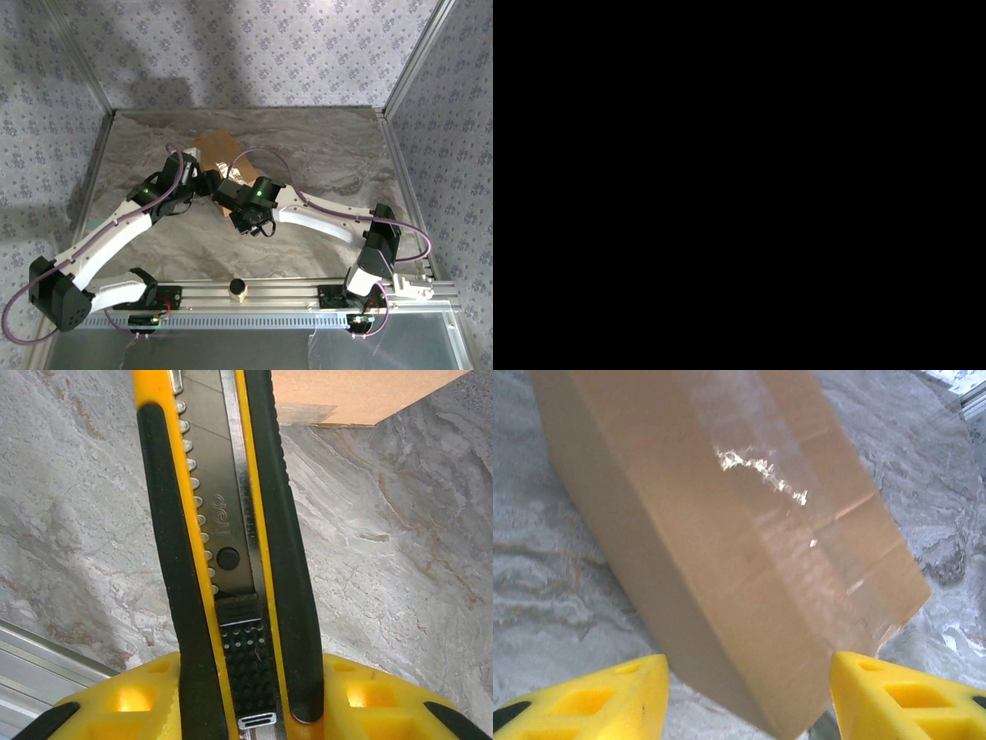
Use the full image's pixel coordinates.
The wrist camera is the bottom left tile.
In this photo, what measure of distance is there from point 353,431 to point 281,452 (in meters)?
0.19

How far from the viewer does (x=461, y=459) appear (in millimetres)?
233

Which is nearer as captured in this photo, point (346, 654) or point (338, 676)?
point (338, 676)

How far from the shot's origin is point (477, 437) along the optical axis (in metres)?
0.23

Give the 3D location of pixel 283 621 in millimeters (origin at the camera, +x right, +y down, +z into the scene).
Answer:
(9, 16, 72)

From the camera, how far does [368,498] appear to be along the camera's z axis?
0.772 feet

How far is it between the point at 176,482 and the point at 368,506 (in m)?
0.20

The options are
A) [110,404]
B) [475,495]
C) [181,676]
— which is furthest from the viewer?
[475,495]

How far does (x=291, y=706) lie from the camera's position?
0.244 feet

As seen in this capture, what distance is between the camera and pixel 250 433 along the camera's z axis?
6.9 cm

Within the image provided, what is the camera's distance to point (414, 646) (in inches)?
10.15

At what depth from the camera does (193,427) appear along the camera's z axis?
0.07 meters

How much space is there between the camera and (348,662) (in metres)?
0.08

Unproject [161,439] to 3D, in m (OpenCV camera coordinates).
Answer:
(-0.019, -0.026, 0.068)

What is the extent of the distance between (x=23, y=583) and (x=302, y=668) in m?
0.25

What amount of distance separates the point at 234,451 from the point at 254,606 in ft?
0.12

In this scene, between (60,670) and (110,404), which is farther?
(60,670)
